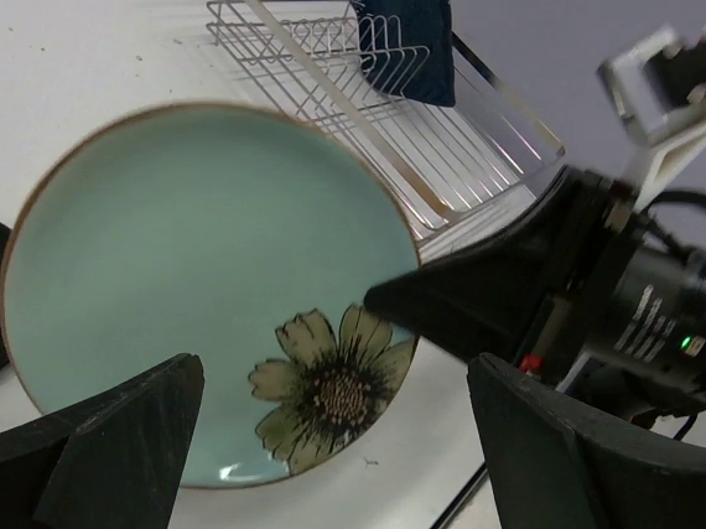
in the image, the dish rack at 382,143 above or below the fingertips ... above
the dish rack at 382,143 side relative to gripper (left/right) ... right
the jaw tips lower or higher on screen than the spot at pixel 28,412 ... higher
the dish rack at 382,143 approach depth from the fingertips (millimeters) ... 342
